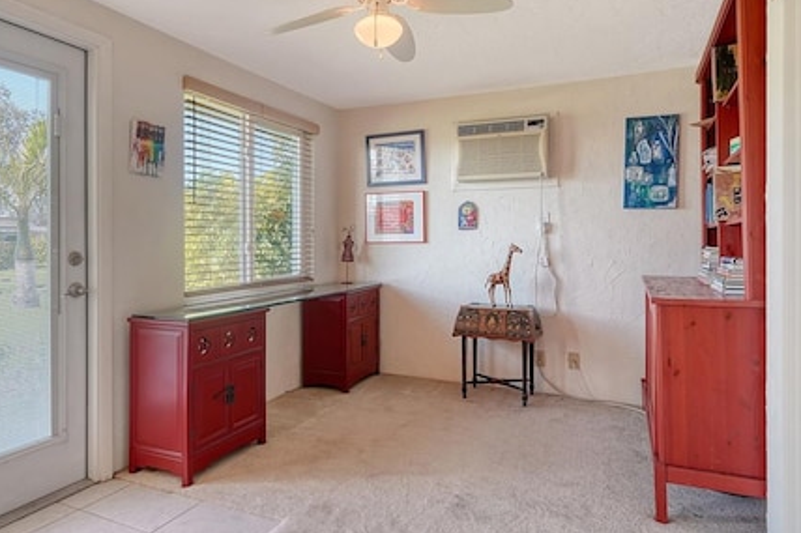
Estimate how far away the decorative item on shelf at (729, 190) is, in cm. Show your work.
Opposite edges: (727, 164), (729, 223)
Actual size ≈ 29.8 cm
Size in pixels = √((729 - 727)² + (223 - 164)²) = 59 px
Focal length ≈ 510 px
Distance from the camera = focal length · actual size / size in pixels = 510 · 29.8 / 59 = 257.6 cm
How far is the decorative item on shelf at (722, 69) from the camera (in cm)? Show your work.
Opposite edges: (724, 44), (724, 100)
Actual size ≈ 27.1 cm
Size in pixels = 100 - 44 = 56 px
Distance from the camera = focal length · actual size / size in pixels = 510 · 27.1 / 56 = 246.8 cm
